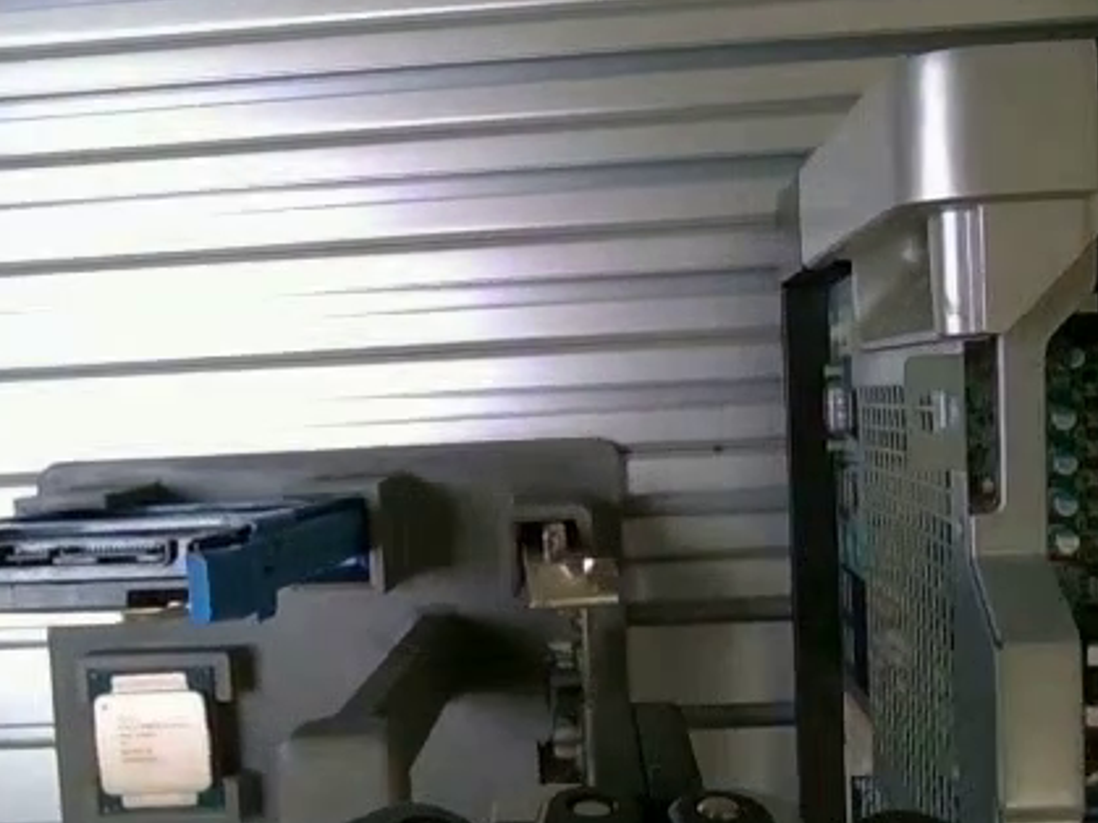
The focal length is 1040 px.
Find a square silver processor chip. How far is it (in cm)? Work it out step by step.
Location: (150, 716)
Edges: (148, 673), (157, 807)
Size in pixels = sqrt((157 - 148)^2 + (807 - 673)^2) = 134 px
Physical size ≈ 4.9 cm
Depth = focal length * physical size / size in pixels = 1040 * 4.9 / 134 = 38.0 cm
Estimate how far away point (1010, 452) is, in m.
0.216
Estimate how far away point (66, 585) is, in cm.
22.9
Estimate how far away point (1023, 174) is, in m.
0.198
